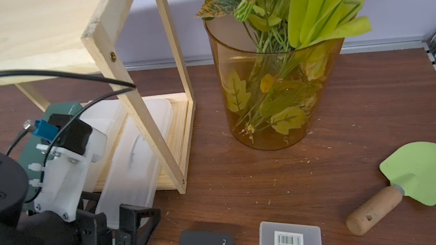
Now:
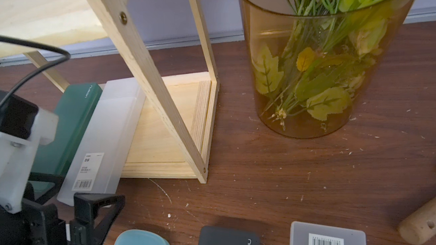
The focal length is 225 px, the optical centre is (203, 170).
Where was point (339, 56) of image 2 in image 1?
[293, 82]
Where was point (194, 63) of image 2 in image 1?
[171, 83]
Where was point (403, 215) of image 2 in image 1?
[351, 212]
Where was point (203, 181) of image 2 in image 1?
[183, 191]
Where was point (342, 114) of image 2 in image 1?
[300, 129]
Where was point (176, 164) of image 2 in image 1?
[157, 176]
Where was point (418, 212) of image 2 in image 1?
[360, 208]
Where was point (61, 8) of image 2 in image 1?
[57, 45]
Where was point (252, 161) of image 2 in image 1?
[226, 171]
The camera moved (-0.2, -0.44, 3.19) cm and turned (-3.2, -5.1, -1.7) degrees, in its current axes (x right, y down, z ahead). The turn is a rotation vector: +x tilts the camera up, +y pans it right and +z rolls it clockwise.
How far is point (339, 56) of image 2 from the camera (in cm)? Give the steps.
Match in image 1: (293, 82)
Lens distortion: small, but non-square pixels can throw off triangulation
Depth by eye ~ 20.3 cm
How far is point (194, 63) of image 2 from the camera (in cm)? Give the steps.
Match in image 1: (171, 83)
Lens distortion: small, but non-square pixels can throw off triangulation
Depth by eye ~ 44.6 cm
